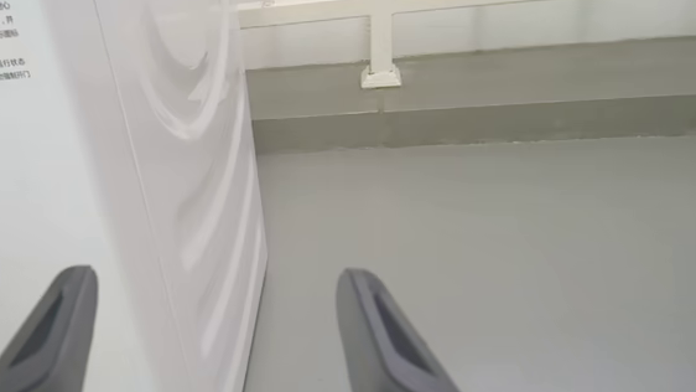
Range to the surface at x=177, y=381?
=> Approx. 42.7 centimeters
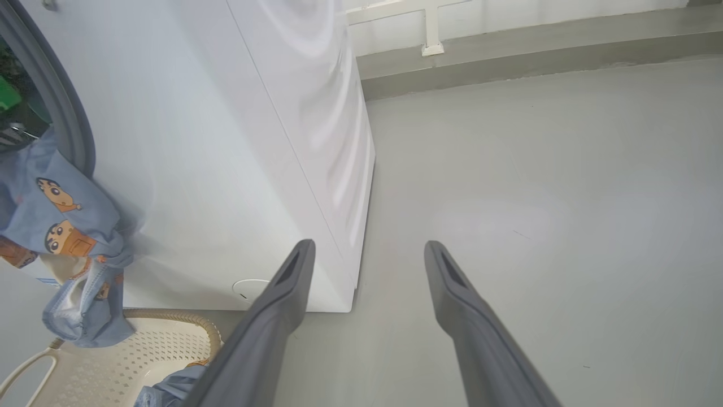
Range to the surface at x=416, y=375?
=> Approx. 37.8 centimeters
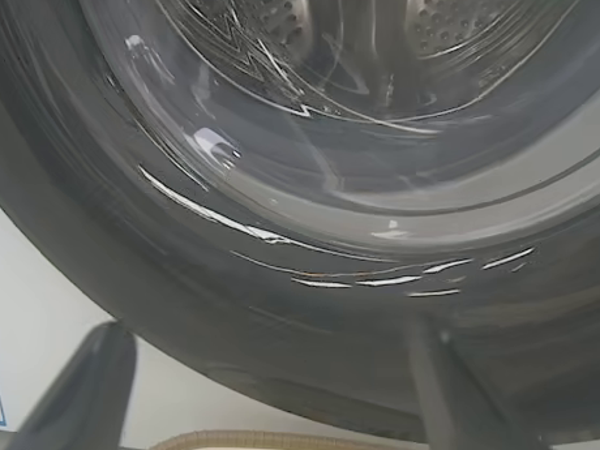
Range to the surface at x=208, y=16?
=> Approx. 36.8 centimeters
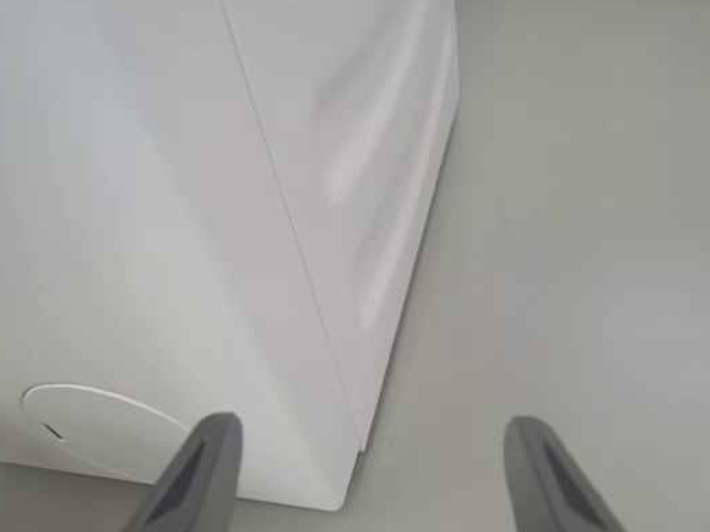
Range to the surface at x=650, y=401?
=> Approx. 40.4 centimeters
